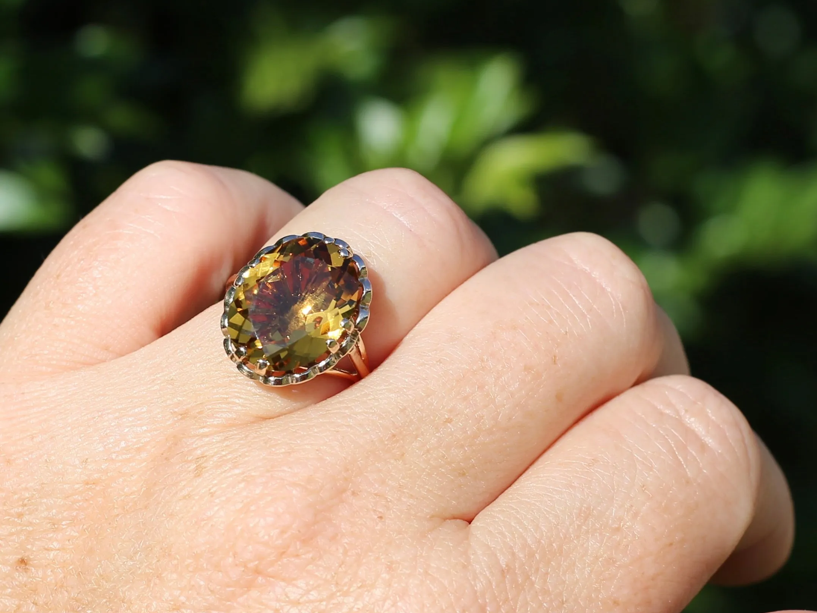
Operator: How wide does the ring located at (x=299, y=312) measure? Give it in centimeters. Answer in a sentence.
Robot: Side to side, the width of the ring located at (x=299, y=312) is about 1.9 centimeters.
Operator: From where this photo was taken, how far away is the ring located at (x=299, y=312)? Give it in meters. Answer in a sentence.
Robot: Along the camera's viewing axis, the ring located at (x=299, y=312) is 0.176 meters out.
